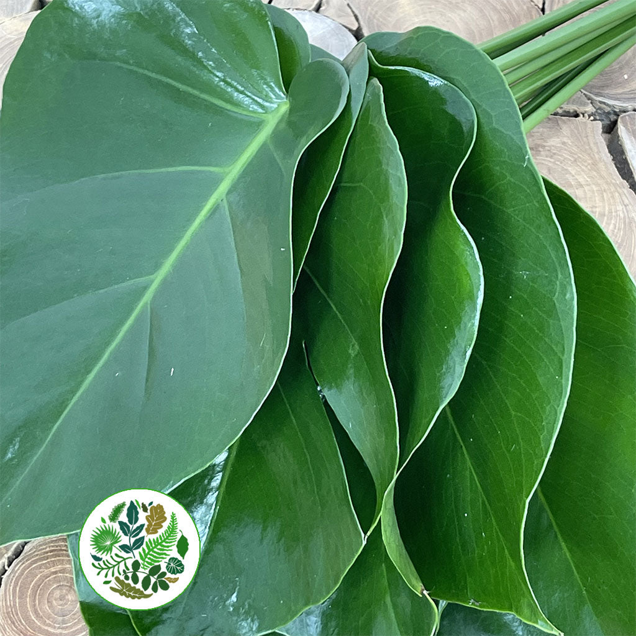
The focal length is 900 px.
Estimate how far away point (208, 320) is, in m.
0.381
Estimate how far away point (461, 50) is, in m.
0.392
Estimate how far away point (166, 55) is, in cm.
41.1
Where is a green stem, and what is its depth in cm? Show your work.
Position in the image: (558, 53)
Edge pixels: (505, 78), (628, 20)
Size in pixels = √((628 − 505)² + (78 − 20)²) = 136 px
True size ≈ 7.5 cm
Depth = focal length × true size / size in pixels = 900 × 7.5 / 136 = 49.6 cm
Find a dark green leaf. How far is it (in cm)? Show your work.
Position in the image: (504, 356)
Edge pixels: (490, 63), (490, 606)
Size in pixels = 606 − 63 = 543 px
True size ≈ 23.6 cm
Depth = focal length × true size / size in pixels = 900 × 23.6 / 543 = 39.1 cm
